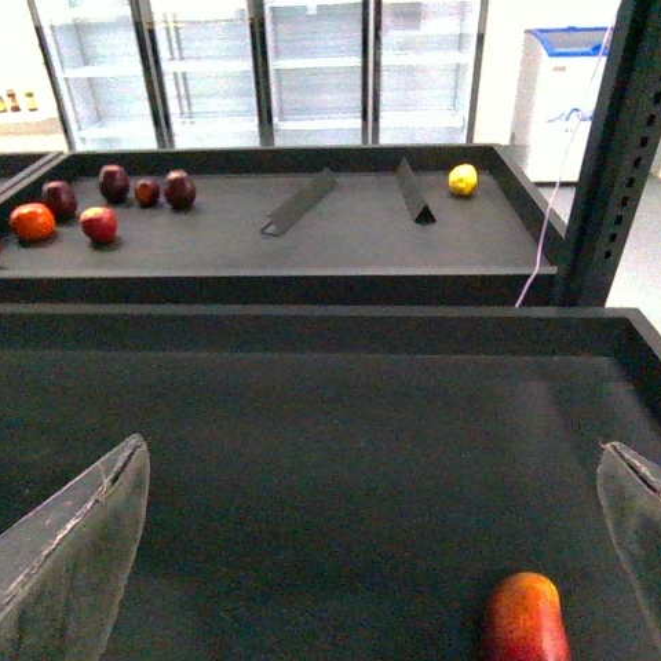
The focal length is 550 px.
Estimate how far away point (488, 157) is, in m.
1.411
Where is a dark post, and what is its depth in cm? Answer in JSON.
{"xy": [616, 137], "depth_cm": 63.3}
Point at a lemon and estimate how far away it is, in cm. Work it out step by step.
Location: (462, 178)
Endpoints: (463, 163), (463, 197)
Span in pixels = 197 − 163 = 34 px
True span ≈ 8.1 cm
Distance = focal length × true span / span in pixels = 550 × 8.1 / 34 = 131.0 cm
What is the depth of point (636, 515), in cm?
8.9
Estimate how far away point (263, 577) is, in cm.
51.2
